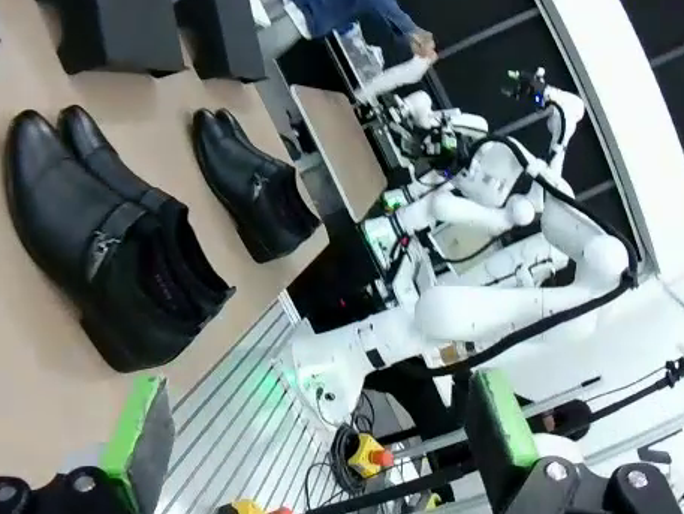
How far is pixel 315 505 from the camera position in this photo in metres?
0.968

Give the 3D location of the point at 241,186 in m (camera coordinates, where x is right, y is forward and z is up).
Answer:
(-0.154, 0.820, 0.108)

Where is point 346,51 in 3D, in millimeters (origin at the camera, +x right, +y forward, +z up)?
(42, 3997, 1583)

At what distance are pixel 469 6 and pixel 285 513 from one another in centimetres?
443.5

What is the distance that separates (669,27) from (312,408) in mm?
4377

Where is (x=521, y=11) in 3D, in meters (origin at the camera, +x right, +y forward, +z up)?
(1.539, 4.106, 2.060)

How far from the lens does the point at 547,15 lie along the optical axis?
4.027 metres

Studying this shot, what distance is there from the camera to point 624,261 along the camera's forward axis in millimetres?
936

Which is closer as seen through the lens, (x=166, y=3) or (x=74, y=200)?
(x=74, y=200)

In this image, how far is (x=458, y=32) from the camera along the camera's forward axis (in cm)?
428.9

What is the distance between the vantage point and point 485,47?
4.286m

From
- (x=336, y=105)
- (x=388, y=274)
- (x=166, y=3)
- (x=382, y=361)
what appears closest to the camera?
(x=166, y=3)

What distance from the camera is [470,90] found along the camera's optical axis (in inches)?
175.16

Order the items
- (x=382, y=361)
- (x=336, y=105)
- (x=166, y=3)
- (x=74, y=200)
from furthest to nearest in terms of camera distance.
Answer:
(x=336, y=105), (x=382, y=361), (x=166, y=3), (x=74, y=200)

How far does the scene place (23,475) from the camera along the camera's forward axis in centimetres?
33.3

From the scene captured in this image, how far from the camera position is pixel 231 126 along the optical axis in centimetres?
88.3

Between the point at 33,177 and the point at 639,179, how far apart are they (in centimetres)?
463.4

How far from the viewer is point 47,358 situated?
0.405 meters

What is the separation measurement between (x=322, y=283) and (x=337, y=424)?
1.061 m

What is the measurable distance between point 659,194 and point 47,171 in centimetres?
470.7

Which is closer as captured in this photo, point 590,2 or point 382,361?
point 382,361

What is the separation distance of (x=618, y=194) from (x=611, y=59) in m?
1.235

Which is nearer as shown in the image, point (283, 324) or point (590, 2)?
point (283, 324)
